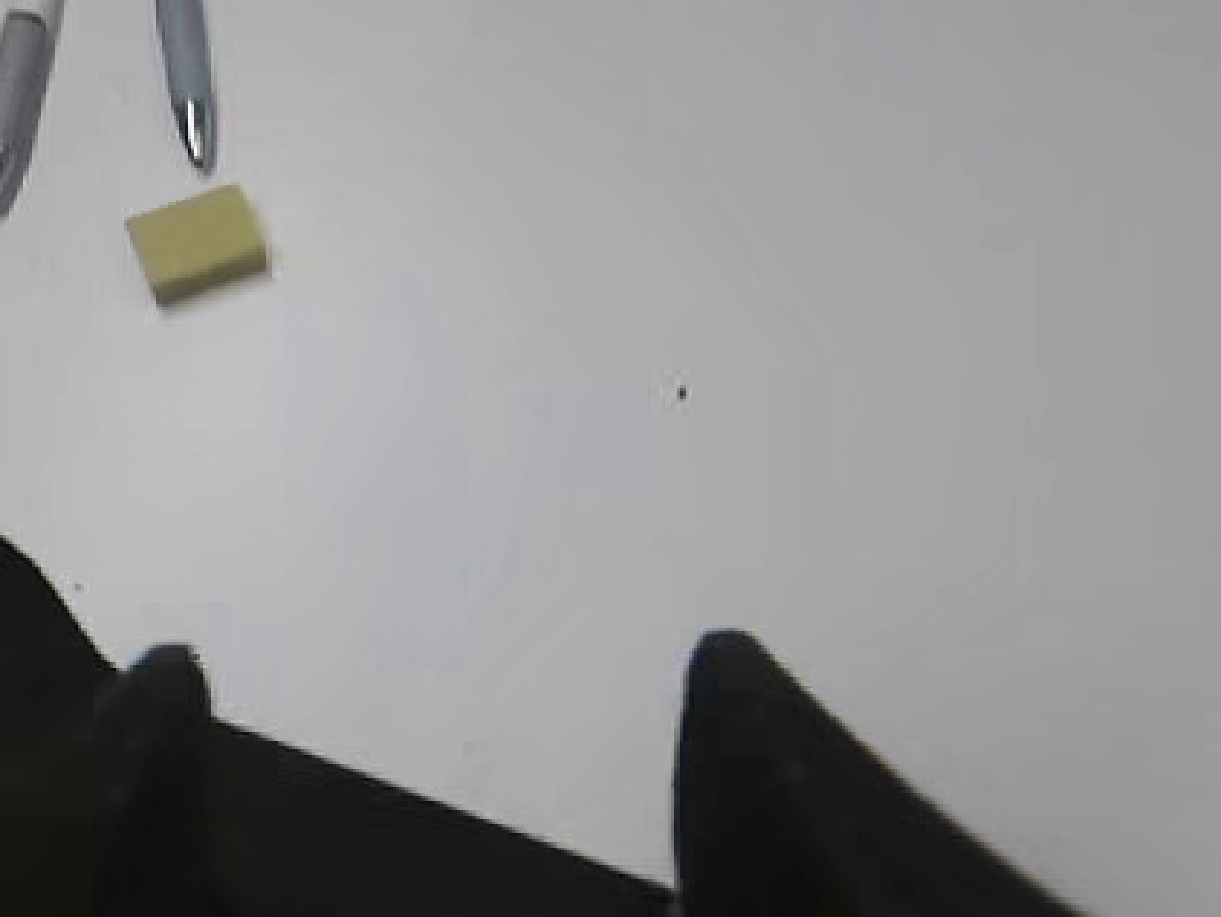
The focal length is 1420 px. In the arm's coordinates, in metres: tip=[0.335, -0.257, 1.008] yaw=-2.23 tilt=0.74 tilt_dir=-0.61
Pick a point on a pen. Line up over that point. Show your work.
Pen: pixel (21, 33)
Where the gripper would land: (474, 850)
Error right in the picture: about -0.113 m
Error up in the picture: about 0.202 m
Picture right, in the arm's axes = (cos(yaw), sin(yaw)) = (cos(-2.23), sin(-2.23)) = (-0.612, -0.790)
Picture up, in the arm's axes = (-sin(yaw), cos(yaw)) = (0.790, -0.612)
Move = error right * picture right + error up * picture up = -0.113 * (-0.612, -0.790) + 0.202 * (0.790, -0.612) = (0.229, -0.034) m
Goal = tip + move = (0.335, -0.257) + (0.229, -0.034) = (0.564, -0.291) m
Length of the move = sqrt(0.229^2 + (-0.034)^2) = 0.232 m
Already lined up (within 0.02 m)? 0.232 >= 0.02, so no
